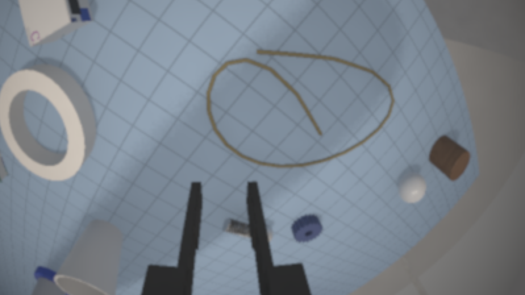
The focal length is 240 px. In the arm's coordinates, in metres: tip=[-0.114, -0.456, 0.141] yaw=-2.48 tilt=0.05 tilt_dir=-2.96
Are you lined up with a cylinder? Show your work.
Cylinder: pixel (449, 157)
Where the gripper would land: (221, 146)
Gap right in the image ≈ 0.278 m
Gap up in the image ≈ -0.015 m
Image right, in the arm's axes = (cos(yaw), sin(yaw)) = (cos(-2.48), sin(-2.48)) = (-0.789, -0.614)
Image up, in the arm's axes = (-sin(yaw), cos(yaw)) = (0.614, -0.789)
Move = gap right * image right + gap up * image up = 0.278 * (-0.789, -0.614) + (-0.015) * (0.614, -0.789) = (-0.229, -0.159) m
Goal = tip + move = (-0.114, -0.456) + (-0.229, -0.159) = (-0.343, -0.615) m
Length of the move = sqrt((-0.229)^2 + (-0.159)^2) = 0.279 m
Lined up (within 0.02 m)? 0.279 >= 0.02, so no
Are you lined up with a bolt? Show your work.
Bolt: pixel (241, 228)
Where the gripper would land: (221, 146)
Gap right in the image ≈ 0.019 m
Gap up in the image ≈ -0.091 m
Image right, in the arm's axes = (cos(yaw), sin(yaw)) = (cos(-2.48), sin(-2.48)) = (-0.789, -0.614)
Image up, in the arm's axes = (-sin(yaw), cos(yaw)) = (0.614, -0.789)
Move = gap right * image right + gap up * image up = 0.019 * (-0.789, -0.614) + (-0.091) * (0.614, -0.789) = (-0.071, 0.060) m
Goal = tip + move = (-0.114, -0.456) + (-0.071, 0.060) = (-0.185, -0.396) m
Length of the move = sqrt((-0.071)^2 + 0.060^2) = 0.093 m
Lined up (within 0.02 m)? 0.093 >= 0.02, so no
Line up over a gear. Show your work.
Gear: pixel (304, 225)
Where the gripper would land: (221, 146)
Gap right in the image ≈ 0.091 m
Gap up in the image ≈ -0.099 m
Image right, in the arm's axes = (cos(yaw), sin(yaw)) = (cos(-2.48), sin(-2.48)) = (-0.789, -0.614)
Image up, in the arm's axes = (-sin(yaw), cos(yaw)) = (0.614, -0.789)
Move = gap right * image right + gap up * image up = 0.091 * (-0.789, -0.614) + (-0.099) * (0.614, -0.789) = (-0.133, 0.022) m
Goal = tip + move = (-0.114, -0.456) + (-0.133, 0.022) = (-0.247, -0.434) m
Length of the move = sqrt((-0.133)^2 + 0.022^2) = 0.135 m
Already lined up (within 0.02 m)? 0.135 >= 0.02, so no
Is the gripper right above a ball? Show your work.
Ball: pixel (412, 187)
Where the gripper would land: (221, 146)
Gap right in the image ≈ 0.225 m
Gap up in the image ≈ -0.054 m
Image right, in the arm's axes = (cos(yaw), sin(yaw)) = (cos(-2.48), sin(-2.48)) = (-0.789, -0.614)
Image up, in the arm's axes = (-sin(yaw), cos(yaw)) = (0.614, -0.789)
Move = gap right * image right + gap up * image up = 0.225 * (-0.789, -0.614) + (-0.054) * (0.614, -0.789) = (-0.211, -0.096) m
Goal = tip + move = (-0.114, -0.456) + (-0.211, -0.096) = (-0.325, -0.552) m
Length of the move = sqrt((-0.211)^2 + (-0.096)^2) = 0.232 m
Lined up (within 0.02 m)? 0.232 >= 0.02, so no
